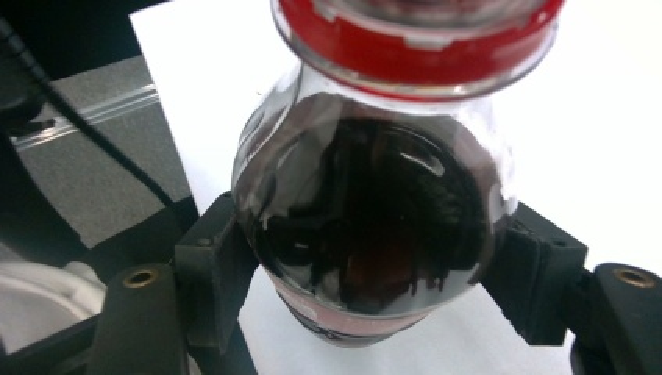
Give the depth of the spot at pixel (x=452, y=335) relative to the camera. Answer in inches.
7.8 inches or so.
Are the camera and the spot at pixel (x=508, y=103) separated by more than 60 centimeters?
no
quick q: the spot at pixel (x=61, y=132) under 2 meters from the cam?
yes
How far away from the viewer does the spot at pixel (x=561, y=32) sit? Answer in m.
Maybe 0.333 meters.
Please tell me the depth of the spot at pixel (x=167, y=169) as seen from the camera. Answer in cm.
Roughly 102.4 centimeters from the viewpoint.
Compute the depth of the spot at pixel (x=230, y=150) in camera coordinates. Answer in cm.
Estimated at 28.3 centimeters.
